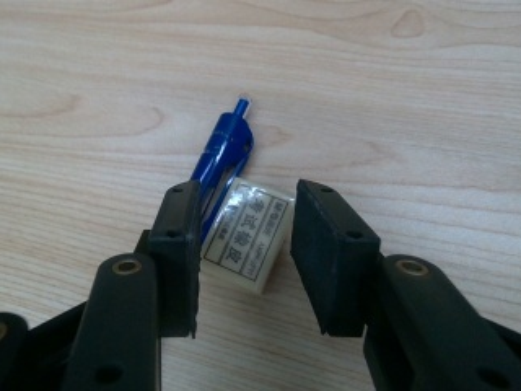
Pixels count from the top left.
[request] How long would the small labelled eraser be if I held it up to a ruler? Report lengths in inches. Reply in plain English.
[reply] I'd say 1.2 in.
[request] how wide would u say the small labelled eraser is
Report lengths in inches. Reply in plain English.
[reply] I'd estimate 0.9 in.
